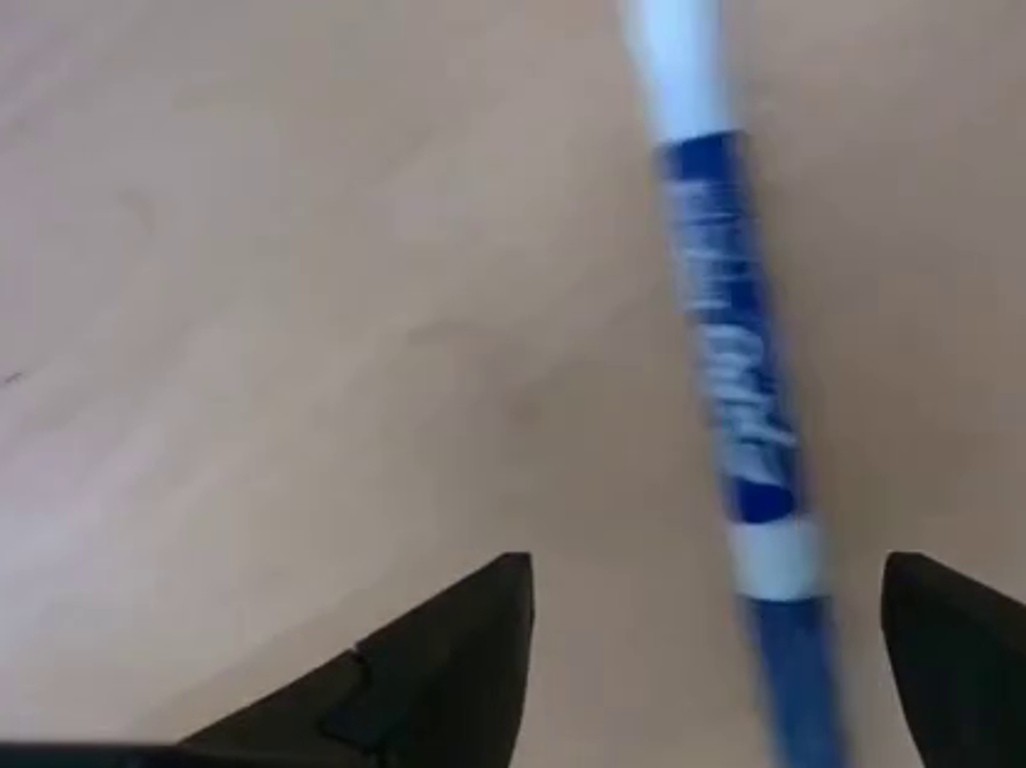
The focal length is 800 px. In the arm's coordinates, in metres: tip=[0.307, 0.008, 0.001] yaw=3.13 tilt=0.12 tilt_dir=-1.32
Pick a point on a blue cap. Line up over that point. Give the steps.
Blue cap: at (806, 732)
Where the gripper would land: (680, 559)
Error right in the image ≈ 0.018 m
Error up in the image ≈ -0.023 m
Image right, in the arm's axes = (cos(yaw), sin(yaw)) = (cos(3.13), sin(3.13)) = (-1.000, 0.012)
Image up, in the arm's axes = (-sin(yaw), cos(yaw)) = (-0.012, -1.000)
Move = error right · image right + error up · image up = 0.018 · (-1.000, 0.012) + (-0.023) · (-0.012, -1.000) = (-0.018, 0.023) m
Target = tip + move = (0.307, 0.008) + (-0.018, 0.023) = (0.289, 0.031) m
Length of the move = √((-0.018)² + 0.023²) = 0.029 m
Lined up to begin with (within 0.02 m)? 0.029 ≥ 0.02, so no
